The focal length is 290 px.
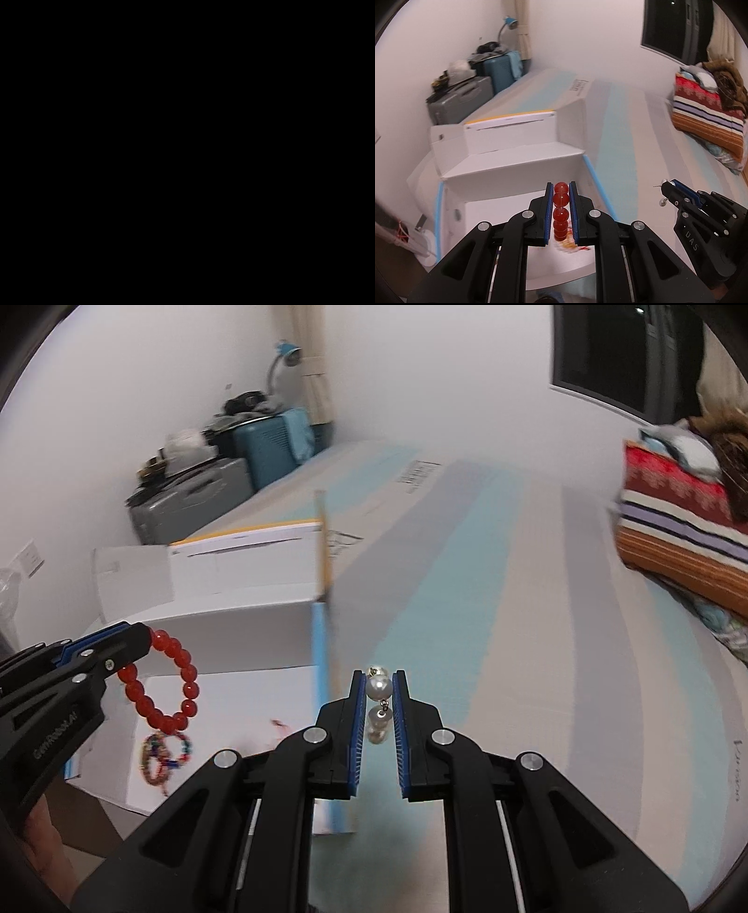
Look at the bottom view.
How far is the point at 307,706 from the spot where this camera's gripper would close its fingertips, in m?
0.249

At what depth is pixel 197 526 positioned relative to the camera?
79.5cm

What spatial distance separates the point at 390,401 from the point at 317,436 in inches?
15.72

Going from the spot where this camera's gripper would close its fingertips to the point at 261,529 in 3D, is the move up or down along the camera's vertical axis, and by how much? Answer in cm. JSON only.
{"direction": "up", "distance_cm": 18.8}

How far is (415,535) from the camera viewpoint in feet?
2.178

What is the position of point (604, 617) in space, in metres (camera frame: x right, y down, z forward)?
(0.454, 0.016, 0.460)

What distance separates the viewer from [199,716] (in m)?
0.321

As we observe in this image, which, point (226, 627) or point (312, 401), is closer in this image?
point (226, 627)

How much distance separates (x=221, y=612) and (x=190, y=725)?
0.176 metres

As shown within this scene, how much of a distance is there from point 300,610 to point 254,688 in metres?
0.146

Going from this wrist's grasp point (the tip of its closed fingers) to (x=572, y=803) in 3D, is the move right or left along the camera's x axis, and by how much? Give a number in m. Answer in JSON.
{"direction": "right", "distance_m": 0.042}

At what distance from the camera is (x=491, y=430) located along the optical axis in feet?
3.065

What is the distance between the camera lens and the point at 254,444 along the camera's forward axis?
88.7 centimetres

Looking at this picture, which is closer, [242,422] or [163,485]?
[163,485]

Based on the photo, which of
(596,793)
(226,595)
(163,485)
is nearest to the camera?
(596,793)

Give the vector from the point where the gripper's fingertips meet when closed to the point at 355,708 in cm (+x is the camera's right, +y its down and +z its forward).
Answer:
(-1.0, -0.4, -3.7)

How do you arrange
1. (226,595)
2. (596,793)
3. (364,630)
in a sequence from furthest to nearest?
(226,595)
(364,630)
(596,793)

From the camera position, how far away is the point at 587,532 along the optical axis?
702 millimetres

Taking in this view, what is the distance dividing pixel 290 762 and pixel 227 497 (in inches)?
42.38

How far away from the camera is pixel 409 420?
104.6 cm

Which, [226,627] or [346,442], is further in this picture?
[346,442]

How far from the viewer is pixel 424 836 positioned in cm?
23.0

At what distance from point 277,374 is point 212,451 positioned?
2.091 feet

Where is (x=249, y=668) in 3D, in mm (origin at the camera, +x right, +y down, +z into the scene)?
(-190, 83, 373)

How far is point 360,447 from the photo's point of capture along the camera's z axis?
1.121 metres

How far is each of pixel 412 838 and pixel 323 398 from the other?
1456 millimetres

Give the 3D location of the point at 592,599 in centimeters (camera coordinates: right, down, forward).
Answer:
(45.3, -2.2, 50.3)
